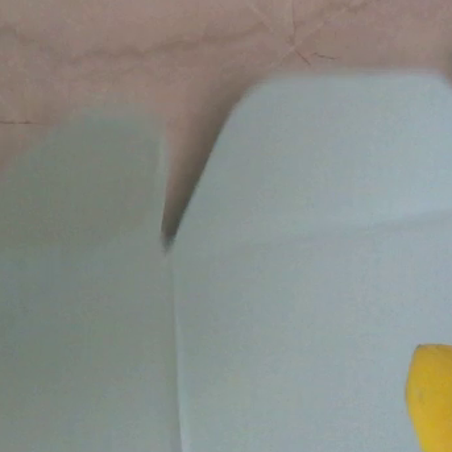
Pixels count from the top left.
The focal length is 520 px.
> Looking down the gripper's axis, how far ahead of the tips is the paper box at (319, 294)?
About 1.7 inches along the axis.
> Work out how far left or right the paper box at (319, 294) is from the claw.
It's 1.5 inches to the right.
